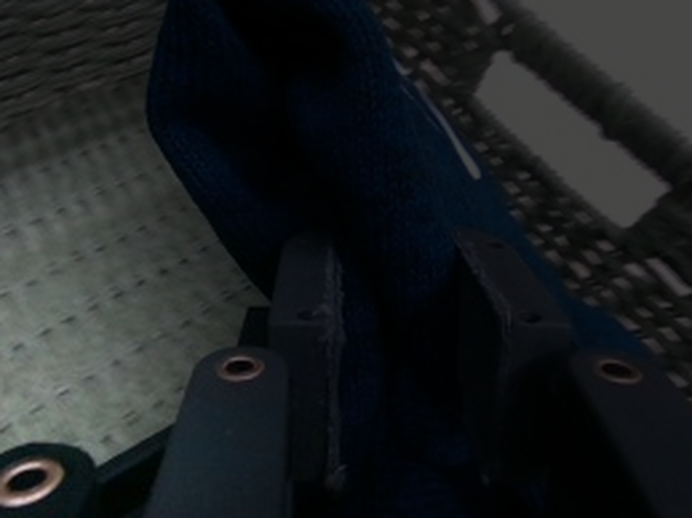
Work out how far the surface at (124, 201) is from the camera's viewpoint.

The camera is 0.27 m from the surface at (124, 201).

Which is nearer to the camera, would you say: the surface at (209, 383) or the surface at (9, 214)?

The surface at (209, 383) is closest.

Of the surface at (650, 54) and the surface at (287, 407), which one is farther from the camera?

The surface at (650, 54), it's more distant.

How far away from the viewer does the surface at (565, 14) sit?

Around 0.42 m.

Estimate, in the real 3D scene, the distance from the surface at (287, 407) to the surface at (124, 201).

Around 0.23 m.

